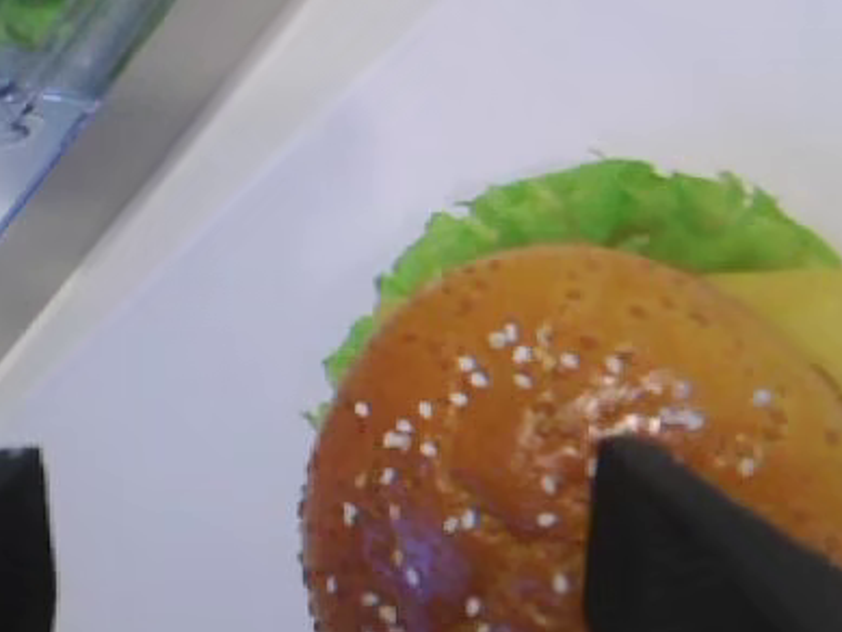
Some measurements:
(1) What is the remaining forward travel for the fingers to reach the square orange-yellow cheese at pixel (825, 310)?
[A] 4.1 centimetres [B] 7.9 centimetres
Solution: A
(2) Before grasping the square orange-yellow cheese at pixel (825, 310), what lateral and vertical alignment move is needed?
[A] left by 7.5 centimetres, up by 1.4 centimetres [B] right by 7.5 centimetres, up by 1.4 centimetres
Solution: B
